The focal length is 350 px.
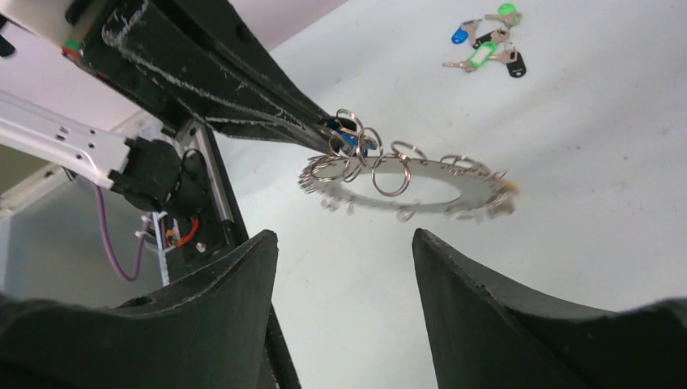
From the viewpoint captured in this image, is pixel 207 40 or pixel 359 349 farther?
pixel 359 349

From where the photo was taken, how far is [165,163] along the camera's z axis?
46.6cm

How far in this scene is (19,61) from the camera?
585 mm

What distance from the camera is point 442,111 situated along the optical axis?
494 millimetres

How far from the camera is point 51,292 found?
0.603m

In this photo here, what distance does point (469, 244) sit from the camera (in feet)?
1.336

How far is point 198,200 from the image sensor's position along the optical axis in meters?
0.533

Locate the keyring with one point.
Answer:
(391, 177)

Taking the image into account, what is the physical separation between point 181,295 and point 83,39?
0.379ft

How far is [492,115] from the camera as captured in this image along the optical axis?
465 millimetres

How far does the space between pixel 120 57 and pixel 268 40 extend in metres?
0.650

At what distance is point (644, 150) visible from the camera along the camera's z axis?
388 mm

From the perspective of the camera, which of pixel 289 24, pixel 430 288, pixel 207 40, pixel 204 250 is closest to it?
pixel 430 288

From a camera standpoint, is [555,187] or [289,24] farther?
[289,24]

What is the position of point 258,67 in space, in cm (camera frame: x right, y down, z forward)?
(-4.4, -6.4, 17.2)

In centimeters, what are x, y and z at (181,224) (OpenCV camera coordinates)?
(-26.0, 4.4, 54.8)

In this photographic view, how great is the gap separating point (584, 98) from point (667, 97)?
81 millimetres

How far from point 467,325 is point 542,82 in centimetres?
48.2
